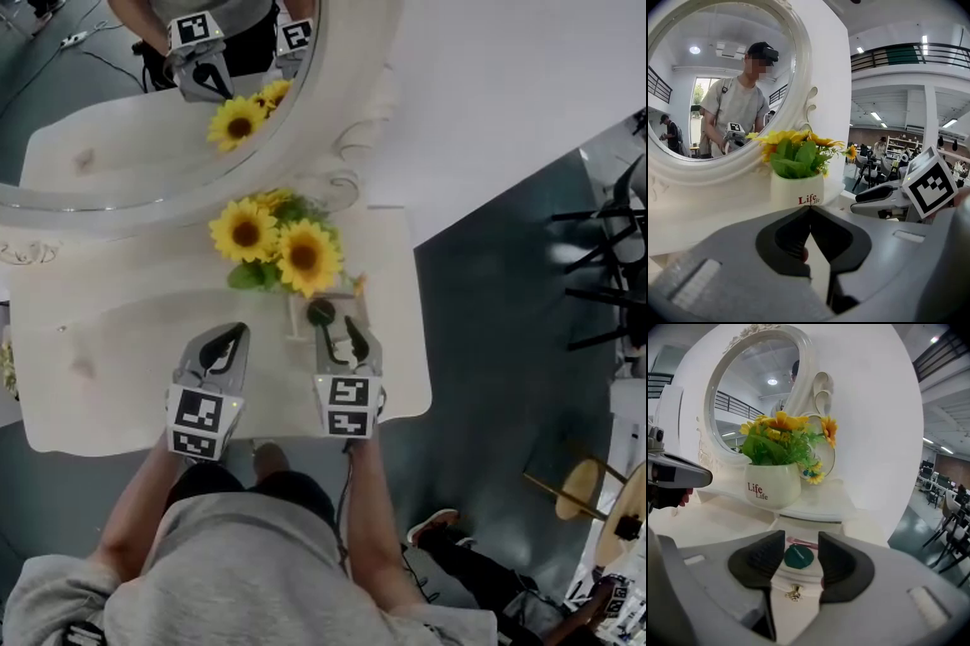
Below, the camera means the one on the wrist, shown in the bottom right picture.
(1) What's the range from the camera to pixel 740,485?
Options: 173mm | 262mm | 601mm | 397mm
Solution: 262mm
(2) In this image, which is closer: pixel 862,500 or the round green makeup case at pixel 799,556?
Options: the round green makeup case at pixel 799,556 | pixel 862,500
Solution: the round green makeup case at pixel 799,556
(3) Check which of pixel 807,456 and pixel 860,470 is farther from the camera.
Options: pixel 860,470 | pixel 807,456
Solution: pixel 860,470
